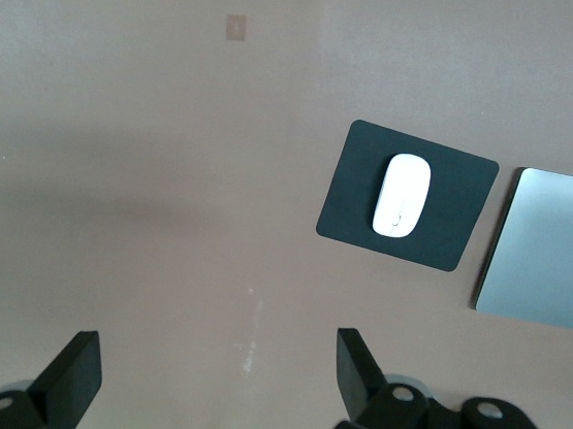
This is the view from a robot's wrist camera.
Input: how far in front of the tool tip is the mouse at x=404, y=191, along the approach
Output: 35.0 centimeters
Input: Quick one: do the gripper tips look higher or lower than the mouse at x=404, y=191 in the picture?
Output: lower
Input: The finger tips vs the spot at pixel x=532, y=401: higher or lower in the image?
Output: higher
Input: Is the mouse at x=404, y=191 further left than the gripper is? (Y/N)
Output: N
